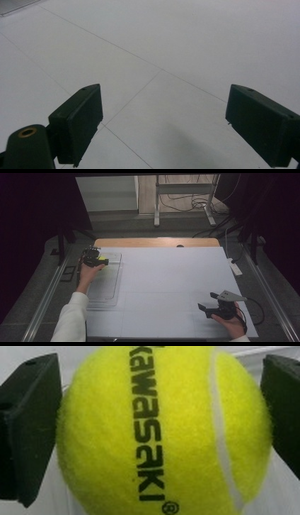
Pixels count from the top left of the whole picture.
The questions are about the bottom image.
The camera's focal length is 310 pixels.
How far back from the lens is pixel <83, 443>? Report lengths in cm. Approx. 7.0 cm
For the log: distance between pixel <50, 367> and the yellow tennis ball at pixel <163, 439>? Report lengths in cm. Approx. 4.9 cm
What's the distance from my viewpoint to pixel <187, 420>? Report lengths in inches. Approx. 2.5 in
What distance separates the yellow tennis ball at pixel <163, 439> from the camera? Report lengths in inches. Approx. 2.5 in
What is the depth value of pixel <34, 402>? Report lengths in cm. Approx. 8.2 cm
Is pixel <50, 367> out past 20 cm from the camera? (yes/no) No
